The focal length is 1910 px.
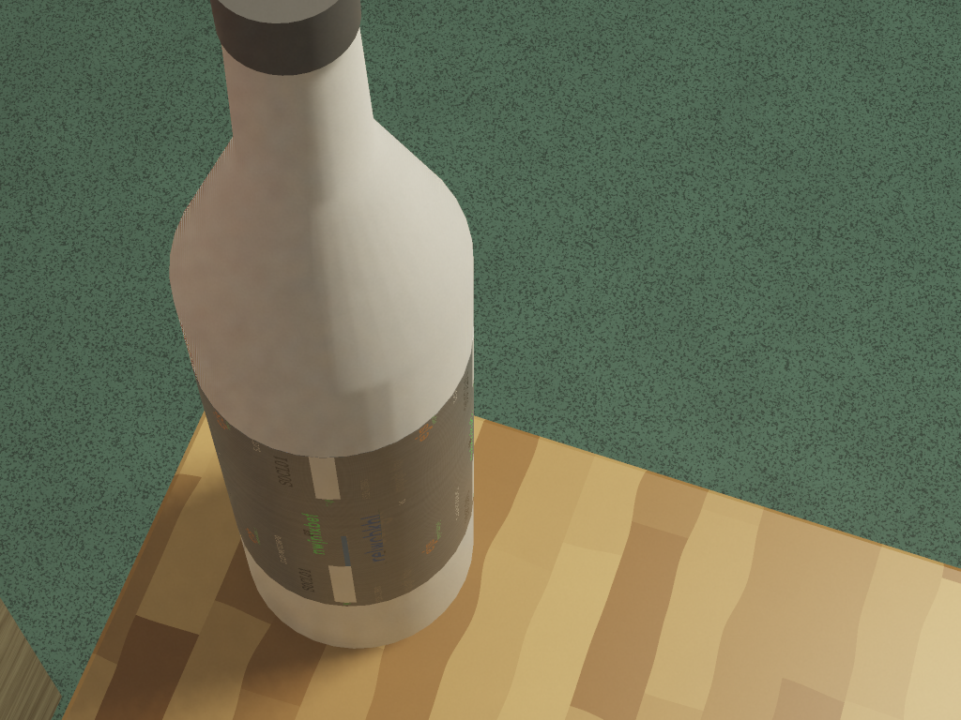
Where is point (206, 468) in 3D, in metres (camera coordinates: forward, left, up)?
(0.655, 0.094, -0.037)

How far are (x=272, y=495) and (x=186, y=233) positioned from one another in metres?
0.09

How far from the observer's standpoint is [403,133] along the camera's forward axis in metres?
1.52

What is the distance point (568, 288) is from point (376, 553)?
2.992 feet

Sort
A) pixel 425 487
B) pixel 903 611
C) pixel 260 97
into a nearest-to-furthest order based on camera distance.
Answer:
pixel 260 97
pixel 425 487
pixel 903 611

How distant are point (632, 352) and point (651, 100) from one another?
0.23 m

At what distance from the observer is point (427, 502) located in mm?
542

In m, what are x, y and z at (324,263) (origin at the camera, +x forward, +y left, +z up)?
(0.436, 0.036, 0.022)

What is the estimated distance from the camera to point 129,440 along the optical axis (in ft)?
4.58

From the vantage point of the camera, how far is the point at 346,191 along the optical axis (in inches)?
16.80

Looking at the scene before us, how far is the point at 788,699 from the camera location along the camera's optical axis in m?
0.62

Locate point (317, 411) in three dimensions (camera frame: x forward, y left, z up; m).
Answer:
(0.468, 0.040, -0.013)

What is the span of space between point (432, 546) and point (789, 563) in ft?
0.45

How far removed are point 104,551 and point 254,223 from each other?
3.152 feet

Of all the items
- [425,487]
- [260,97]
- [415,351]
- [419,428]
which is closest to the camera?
[260,97]

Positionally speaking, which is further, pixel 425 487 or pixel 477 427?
pixel 477 427

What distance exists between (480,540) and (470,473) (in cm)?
7.4

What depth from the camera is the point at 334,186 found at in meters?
0.42

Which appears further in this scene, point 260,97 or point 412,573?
point 412,573

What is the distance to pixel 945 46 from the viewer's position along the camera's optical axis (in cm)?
156.1

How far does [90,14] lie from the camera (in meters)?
1.57

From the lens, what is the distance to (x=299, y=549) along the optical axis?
1.818 ft
